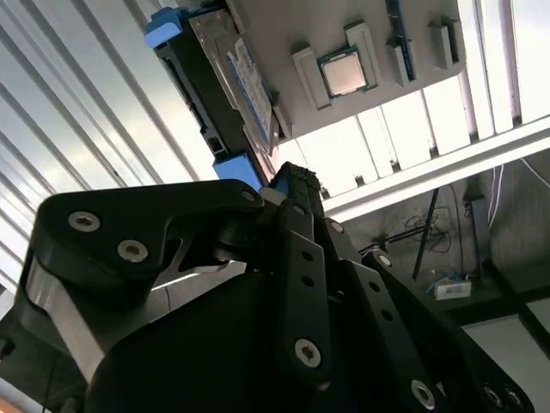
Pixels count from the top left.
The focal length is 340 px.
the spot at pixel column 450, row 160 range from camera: 35 cm.
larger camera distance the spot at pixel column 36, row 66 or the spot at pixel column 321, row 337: The spot at pixel column 36, row 66.
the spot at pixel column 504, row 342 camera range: 150 cm.
